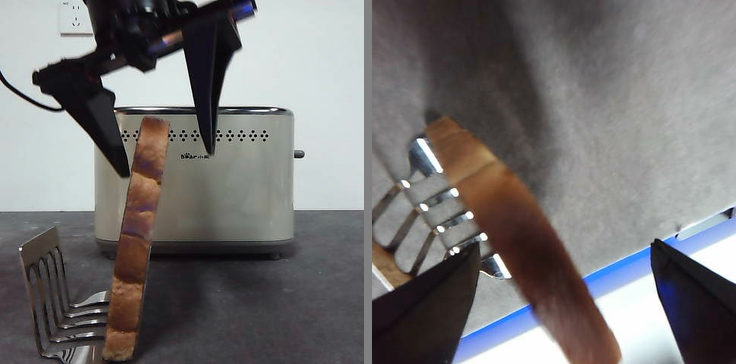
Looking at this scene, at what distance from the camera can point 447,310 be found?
0.335 feet

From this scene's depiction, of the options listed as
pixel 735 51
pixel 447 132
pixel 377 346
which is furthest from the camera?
pixel 735 51

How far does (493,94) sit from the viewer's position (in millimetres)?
215

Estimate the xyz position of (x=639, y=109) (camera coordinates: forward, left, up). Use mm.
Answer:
(239, -60, 51)

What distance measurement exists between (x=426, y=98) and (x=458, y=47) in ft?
0.114

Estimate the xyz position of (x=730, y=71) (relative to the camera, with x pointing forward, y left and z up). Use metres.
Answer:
(0.245, -0.127, 0.080)

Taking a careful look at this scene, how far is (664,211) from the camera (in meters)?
0.270

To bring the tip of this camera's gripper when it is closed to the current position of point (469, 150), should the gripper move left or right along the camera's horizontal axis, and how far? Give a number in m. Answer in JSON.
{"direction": "left", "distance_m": 0.035}

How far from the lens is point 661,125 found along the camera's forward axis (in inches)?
9.70

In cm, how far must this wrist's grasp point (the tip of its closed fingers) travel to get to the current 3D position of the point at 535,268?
3.2

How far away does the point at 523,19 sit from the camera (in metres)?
0.206

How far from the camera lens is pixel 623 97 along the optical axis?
23.3 cm

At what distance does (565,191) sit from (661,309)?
0.490ft

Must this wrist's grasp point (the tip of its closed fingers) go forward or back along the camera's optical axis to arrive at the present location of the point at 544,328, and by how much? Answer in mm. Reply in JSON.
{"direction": "back", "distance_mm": 26}

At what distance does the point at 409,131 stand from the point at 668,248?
165 millimetres

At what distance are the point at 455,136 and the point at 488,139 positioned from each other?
7.9 centimetres

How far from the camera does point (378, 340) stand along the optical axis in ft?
0.239

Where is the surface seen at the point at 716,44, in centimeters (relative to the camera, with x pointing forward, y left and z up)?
(23.6, -11.3, 9.6)

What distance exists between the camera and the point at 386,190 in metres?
0.219

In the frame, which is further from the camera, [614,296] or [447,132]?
[614,296]

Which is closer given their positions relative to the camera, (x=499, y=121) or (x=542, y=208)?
(x=499, y=121)

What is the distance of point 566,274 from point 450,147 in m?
0.066

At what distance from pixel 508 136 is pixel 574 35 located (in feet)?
0.249

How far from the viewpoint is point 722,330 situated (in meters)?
0.084

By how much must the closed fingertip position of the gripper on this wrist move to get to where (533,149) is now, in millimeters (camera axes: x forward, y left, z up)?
(98, 18, 49)

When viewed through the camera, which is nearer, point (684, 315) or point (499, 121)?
point (684, 315)

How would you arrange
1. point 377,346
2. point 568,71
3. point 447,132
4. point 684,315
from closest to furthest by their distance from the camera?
1. point 377,346
2. point 684,315
3. point 447,132
4. point 568,71
